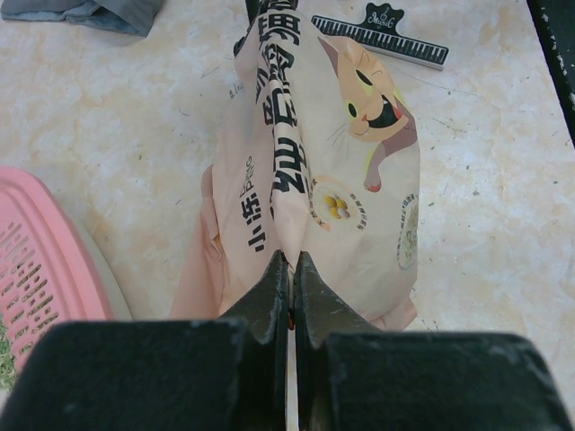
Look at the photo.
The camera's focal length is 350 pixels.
- nearer item, the surface at (41, 266) vs the surface at (151, 240): The surface at (41, 266).
- closer: the surface at (537, 235) or the surface at (184, 48): The surface at (537, 235).
- line length the surface at (529, 161) to the surface at (251, 307): 308 mm.
- depth reading for the surface at (529, 161): 298 mm.
- distance camera to the surface at (190, 373): 31 mm.
- depth of the surface at (251, 307): 88 mm.
